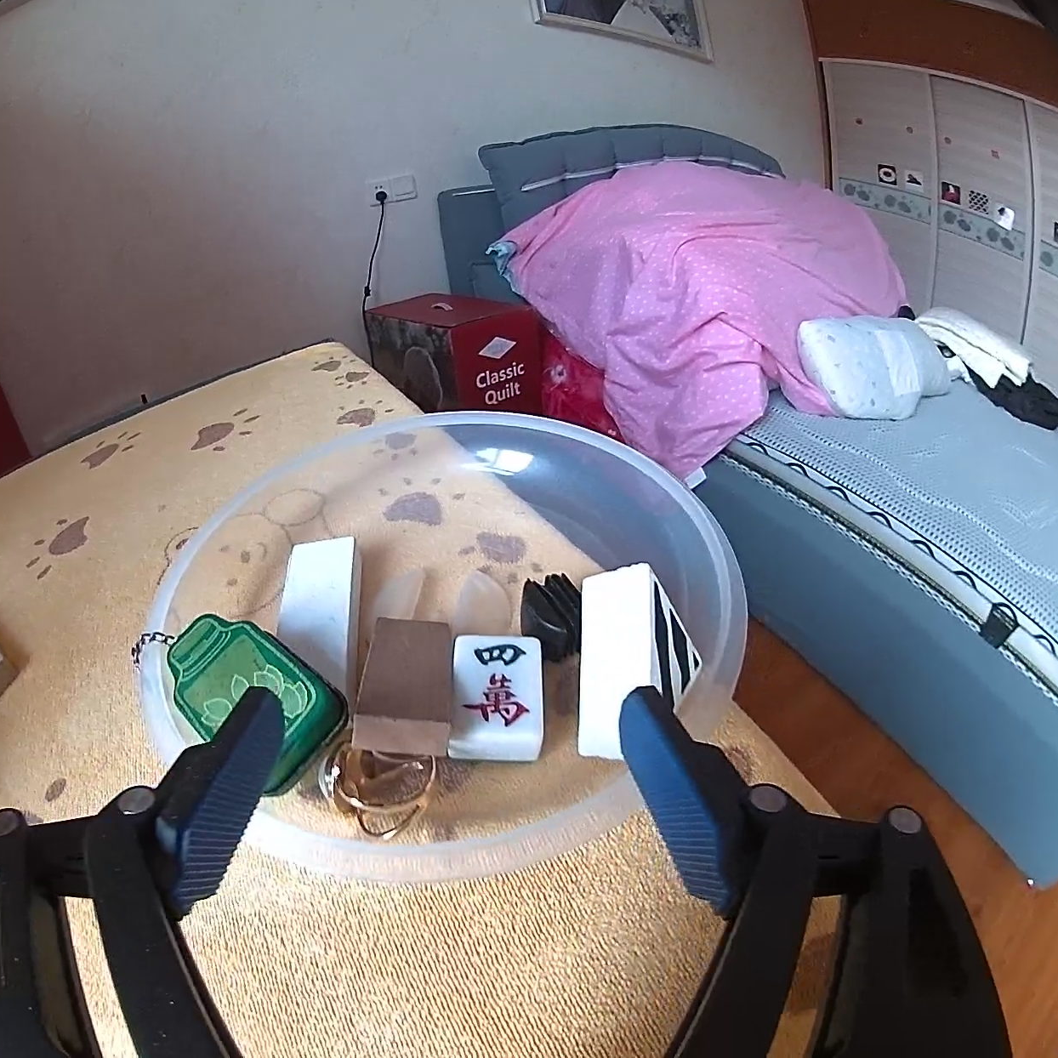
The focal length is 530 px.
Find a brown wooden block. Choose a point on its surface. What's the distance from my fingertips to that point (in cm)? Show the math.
Where the fingertips would meet: pixel (459, 696), depth: about 12.9 cm
Brown wooden block: pixel (406, 689), depth: about 15.2 cm
Ahead = object depth - fingertip depth = 15.2 - 12.9 = 2.3 cm
Right of the fingertips: about -1.6 cm
Down from the fingertips: about 0.4 cm
Distance = sqrt(ahead^2 + right^2 + down^2) = sqrt(2.3^2 + (-1.6)^2 + 0.4^2) = 2.8 cm
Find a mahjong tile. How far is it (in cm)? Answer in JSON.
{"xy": [501, 697], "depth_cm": 15.7}
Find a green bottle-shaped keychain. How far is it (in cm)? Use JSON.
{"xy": [228, 657], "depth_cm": 16.1}
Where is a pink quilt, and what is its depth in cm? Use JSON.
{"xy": [691, 293], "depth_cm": 89.4}
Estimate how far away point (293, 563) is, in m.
0.225
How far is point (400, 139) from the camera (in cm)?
133.2
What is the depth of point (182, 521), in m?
0.294
